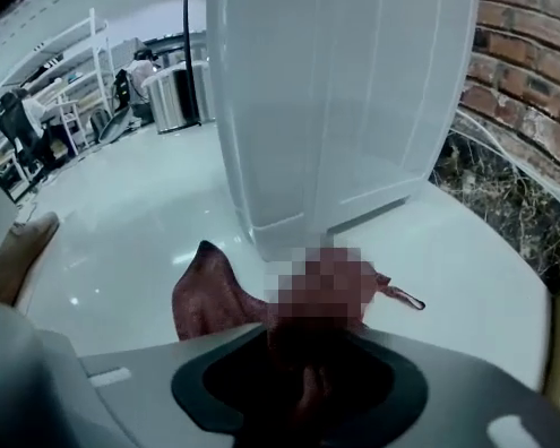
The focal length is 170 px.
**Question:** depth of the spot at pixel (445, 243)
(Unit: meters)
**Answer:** The depth is 0.174 meters.

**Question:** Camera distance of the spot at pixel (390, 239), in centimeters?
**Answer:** Roughly 18.9 centimeters.

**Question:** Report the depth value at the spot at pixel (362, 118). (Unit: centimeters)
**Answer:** I'd say 11.1 centimeters.

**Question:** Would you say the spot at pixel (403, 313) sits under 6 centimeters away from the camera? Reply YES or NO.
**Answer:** NO

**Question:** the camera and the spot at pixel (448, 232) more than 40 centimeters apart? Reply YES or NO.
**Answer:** NO

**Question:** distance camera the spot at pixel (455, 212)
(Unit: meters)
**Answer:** It's 0.219 meters away.

